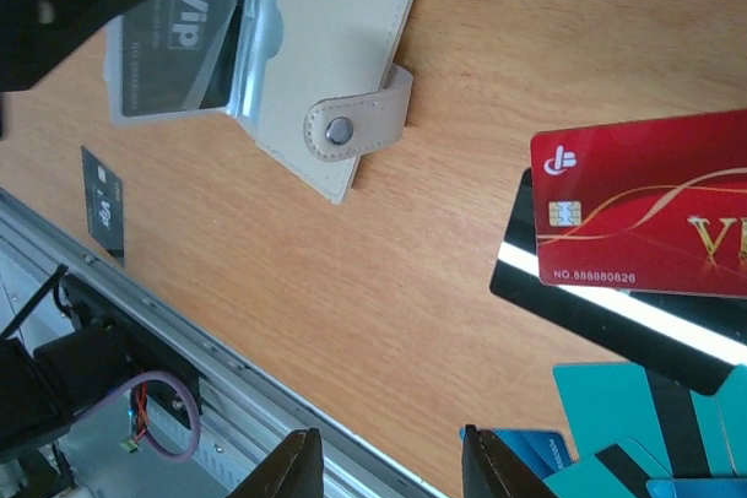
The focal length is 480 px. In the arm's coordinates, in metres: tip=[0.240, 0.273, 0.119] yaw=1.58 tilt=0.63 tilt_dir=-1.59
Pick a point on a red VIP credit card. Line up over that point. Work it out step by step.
Red VIP credit card: pixel (664, 204)
Going straight down, the gripper lands at: (567, 277)
Error right in the picture ≈ 0.025 m
Error up in the picture ≈ 0.031 m
Picture right, in the arm's axes = (cos(yaw), sin(yaw)) = (cos(1.58), sin(1.58)) = (-0.009, 1.000)
Picture up, in the arm's axes = (-sin(yaw), cos(yaw)) = (-1.000, -0.009)
Move = error right · picture right + error up · picture up = 0.025 · (-0.009, 1.000) + 0.031 · (-1.000, -0.009) = (-0.031, 0.025) m
Goal = tip + move = (0.240, 0.273) + (-0.031, 0.025) = (0.209, 0.298) m
Length of the move = √((-0.031)² + 0.025²) = 0.040 m
Lined up before the move (within 0.02 m)? 0.040 ≥ 0.02, so no
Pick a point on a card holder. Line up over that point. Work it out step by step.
Card holder: pixel (301, 65)
Going straight down, the gripper lands at: (567, 277)
Error right in the picture ≈ -0.114 m
Error up in the picture ≈ 0.069 m
Picture right, in the arm's axes = (cos(yaw), sin(yaw)) = (cos(1.58), sin(1.58)) = (-0.009, 1.000)
Picture up, in the arm's axes = (-sin(yaw), cos(yaw)) = (-1.000, -0.009)
Move = error right · picture right + error up · picture up = -0.114 · (-0.009, 1.000) + 0.069 · (-1.000, -0.009) = (-0.068, -0.115) m
Goal = tip + move = (0.240, 0.273) + (-0.068, -0.115) = (0.172, 0.158) m
Length of the move = √((-0.068)² + (-0.115)²) = 0.134 m
Lined up before the move (within 0.02 m)? 0.134 ≥ 0.02, so no
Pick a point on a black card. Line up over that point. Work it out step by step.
Black card: pixel (102, 183)
Going straight down, the gripper lands at: (567, 277)
Error right in the picture ≈ -0.346 m
Error up in the picture ≈ -0.012 m, after correcting for the viewing angle (in raw pixels, the point is above the landing spot)
Picture right, in the arm's axes = (cos(yaw), sin(yaw)) = (cos(1.58), sin(1.58)) = (-0.009, 1.000)
Picture up, in the arm's axes = (-sin(yaw), cos(yaw)) = (-1.000, -0.009)
Move = error right · picture right + error up · picture up = -0.346 · (-0.009, 1.000) + (-0.012) · (-1.000, -0.009) = (0.015, -0.346) m
Goal = tip + move = (0.240, 0.273) + (0.015, -0.346) = (0.255, -0.073) m
Length of the move = √(0.015² + (-0.346)²) = 0.346 m
Lined up before the move (within 0.02 m)? 0.346 ≥ 0.02, so no
